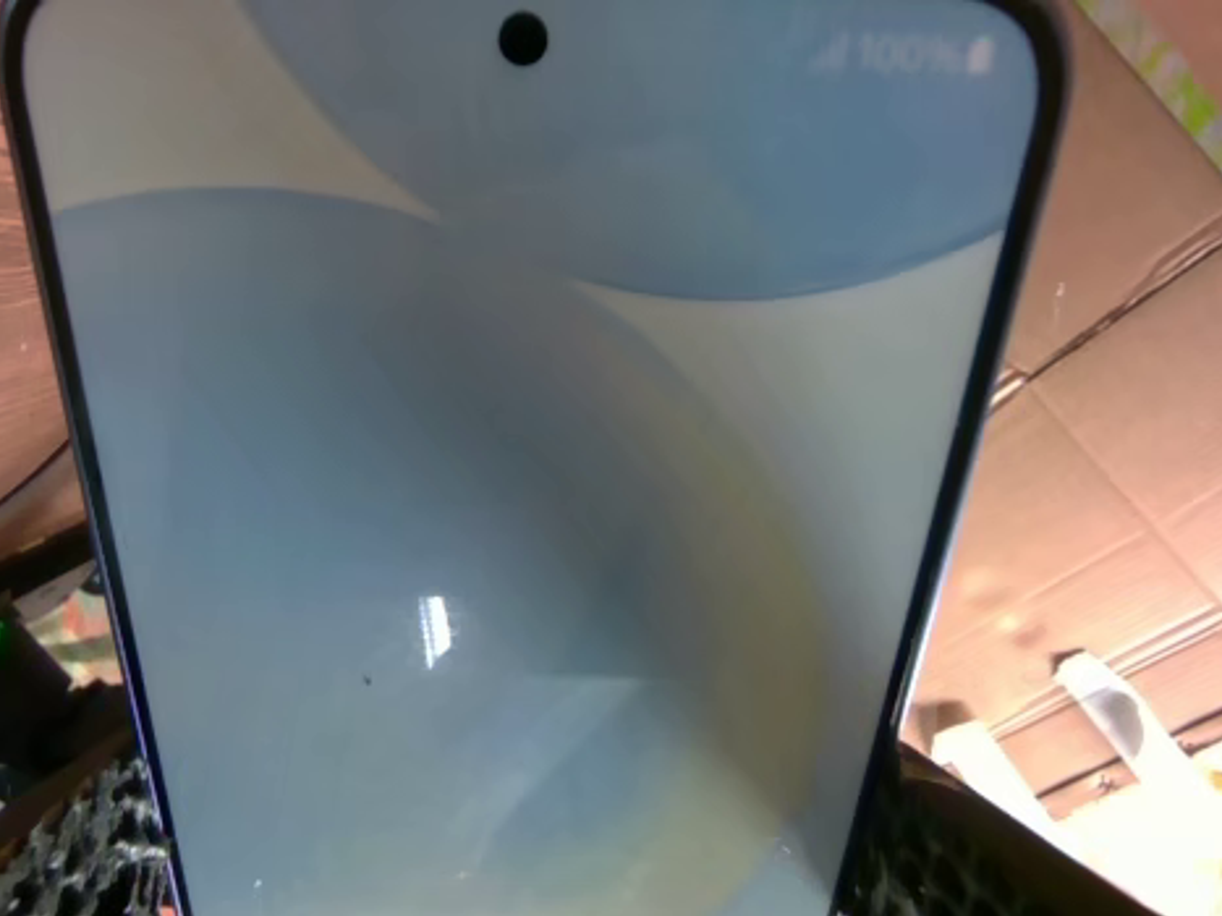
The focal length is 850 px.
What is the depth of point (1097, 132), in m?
0.715
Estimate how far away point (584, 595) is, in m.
0.075
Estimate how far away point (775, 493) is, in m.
0.071
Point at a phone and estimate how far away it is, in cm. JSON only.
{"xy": [532, 278], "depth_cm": 6.5}
